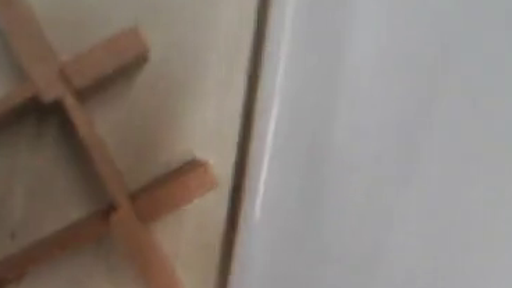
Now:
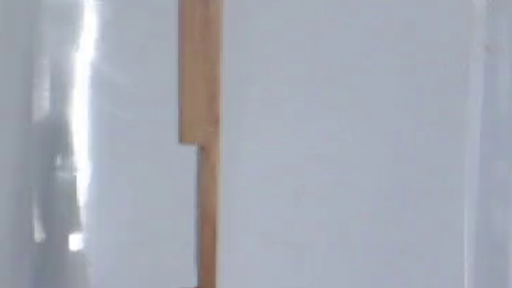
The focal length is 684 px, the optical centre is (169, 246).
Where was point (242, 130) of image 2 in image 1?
out of view
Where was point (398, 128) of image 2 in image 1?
out of view
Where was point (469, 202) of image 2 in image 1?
out of view
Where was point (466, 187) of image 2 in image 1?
out of view
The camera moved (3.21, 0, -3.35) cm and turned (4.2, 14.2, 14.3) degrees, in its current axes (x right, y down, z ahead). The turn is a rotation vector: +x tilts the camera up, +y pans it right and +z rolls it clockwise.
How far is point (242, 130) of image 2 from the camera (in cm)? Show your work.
Same point in image 1: out of view, so can't triangulate
Depth ≈ 22.3 cm
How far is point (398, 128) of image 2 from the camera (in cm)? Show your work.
Same point in image 1: out of view, so can't triangulate
Depth ≈ 24.3 cm
